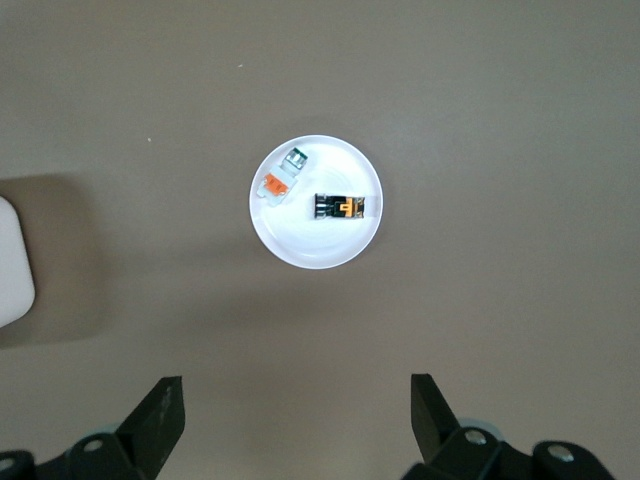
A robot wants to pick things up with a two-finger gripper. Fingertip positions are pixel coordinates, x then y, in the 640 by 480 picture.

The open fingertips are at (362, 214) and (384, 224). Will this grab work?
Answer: No

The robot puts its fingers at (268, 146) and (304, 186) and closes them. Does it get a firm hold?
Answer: Yes

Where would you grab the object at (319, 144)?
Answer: [[243, 186], [305, 190]]

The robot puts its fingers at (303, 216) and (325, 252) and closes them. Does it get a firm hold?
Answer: No

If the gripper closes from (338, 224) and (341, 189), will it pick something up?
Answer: Yes

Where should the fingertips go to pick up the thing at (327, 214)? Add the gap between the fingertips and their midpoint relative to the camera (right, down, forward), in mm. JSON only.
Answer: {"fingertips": [[338, 226], [340, 188]], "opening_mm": 54, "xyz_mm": [24, -48, 546]}

